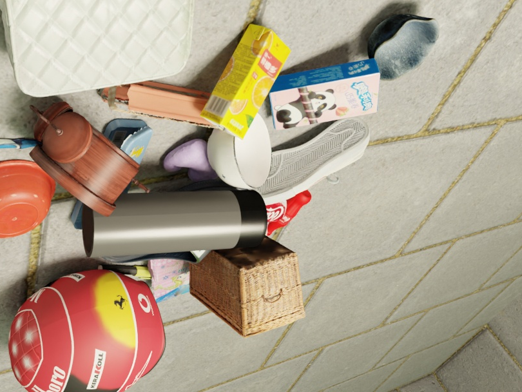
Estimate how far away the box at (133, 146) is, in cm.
82.4
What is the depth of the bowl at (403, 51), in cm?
85.5
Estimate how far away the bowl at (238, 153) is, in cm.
85.1
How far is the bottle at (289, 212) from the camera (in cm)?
111.1
